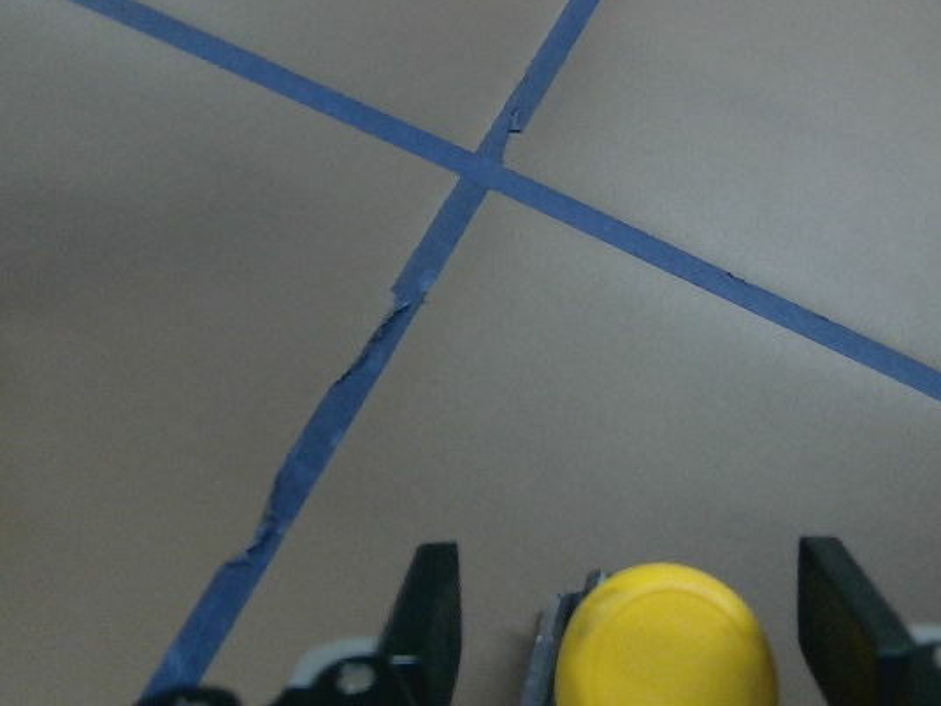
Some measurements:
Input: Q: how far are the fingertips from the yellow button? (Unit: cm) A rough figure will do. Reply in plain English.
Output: The gap is 3 cm.
